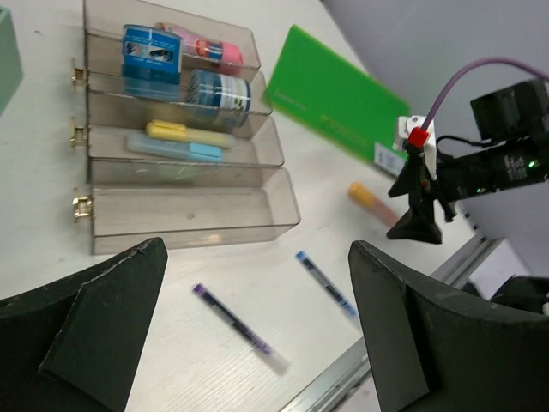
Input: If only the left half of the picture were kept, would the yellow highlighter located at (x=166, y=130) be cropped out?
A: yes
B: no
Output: B: no
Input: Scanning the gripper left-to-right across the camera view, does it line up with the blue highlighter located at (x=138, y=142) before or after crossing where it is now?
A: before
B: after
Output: A: before
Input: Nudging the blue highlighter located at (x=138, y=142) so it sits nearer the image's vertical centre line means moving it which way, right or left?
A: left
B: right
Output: B: right
